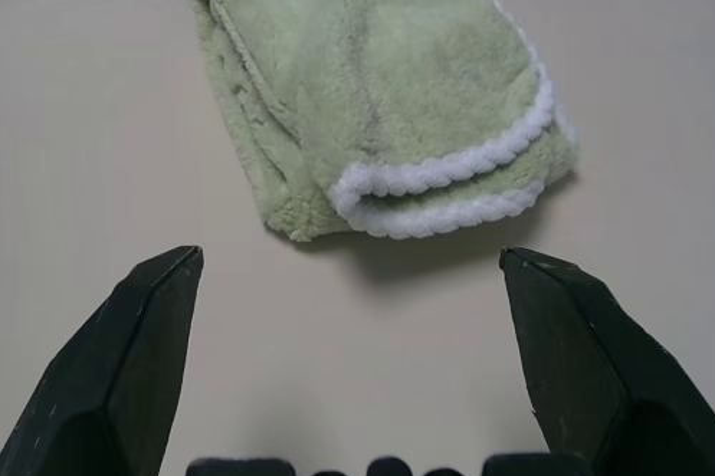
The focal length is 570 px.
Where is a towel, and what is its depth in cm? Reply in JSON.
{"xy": [377, 89], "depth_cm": 20.6}
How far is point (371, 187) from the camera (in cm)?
18.5
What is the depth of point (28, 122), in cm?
25.3
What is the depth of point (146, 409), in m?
0.090
